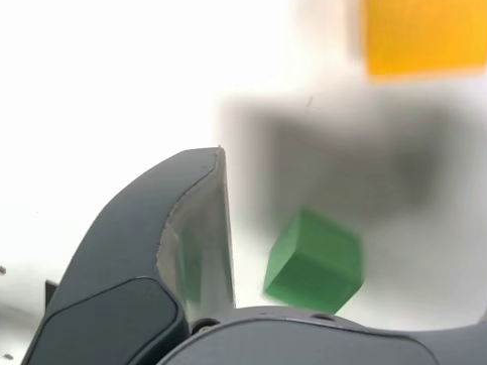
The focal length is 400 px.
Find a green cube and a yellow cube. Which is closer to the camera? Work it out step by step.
Green cube: pixel (315, 261), depth ~ 20.2 cm
Yellow cube: pixel (431, 11), depth ~ 13.2 cm
Depths: 13.2 < 20.2
Closer: yellow cube
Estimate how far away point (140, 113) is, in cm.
22.3
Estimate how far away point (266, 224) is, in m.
0.243
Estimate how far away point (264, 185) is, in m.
0.229
